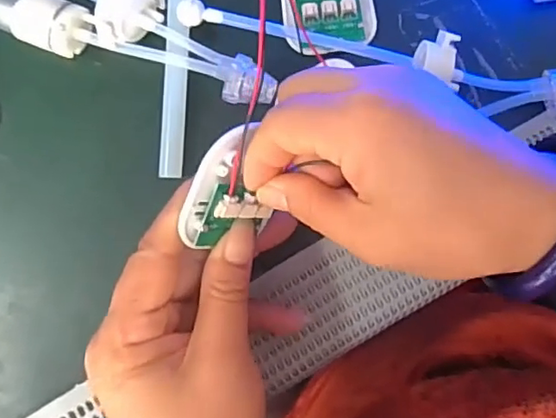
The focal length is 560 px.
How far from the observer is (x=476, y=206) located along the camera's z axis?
181mm

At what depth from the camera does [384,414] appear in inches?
12.83

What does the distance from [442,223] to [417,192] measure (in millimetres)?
14

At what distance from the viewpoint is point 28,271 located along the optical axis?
315 millimetres

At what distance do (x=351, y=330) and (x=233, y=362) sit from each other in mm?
78

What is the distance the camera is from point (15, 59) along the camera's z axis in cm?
30.5

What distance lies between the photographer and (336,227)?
0.699 ft

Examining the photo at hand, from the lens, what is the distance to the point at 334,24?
0.287m

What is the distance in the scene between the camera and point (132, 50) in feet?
0.934

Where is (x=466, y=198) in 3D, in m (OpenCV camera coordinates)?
(0.063, -0.004, 0.180)

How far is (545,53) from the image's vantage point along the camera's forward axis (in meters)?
0.286

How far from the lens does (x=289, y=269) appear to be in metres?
0.295

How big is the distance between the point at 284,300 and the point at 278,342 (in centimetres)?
2.1

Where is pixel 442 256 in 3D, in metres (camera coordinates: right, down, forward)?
(0.058, 0.016, 0.192)

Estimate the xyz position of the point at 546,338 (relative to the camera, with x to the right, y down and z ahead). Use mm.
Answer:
(184, 86, 377)

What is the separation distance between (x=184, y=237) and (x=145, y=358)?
47mm

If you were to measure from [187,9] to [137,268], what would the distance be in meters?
0.128
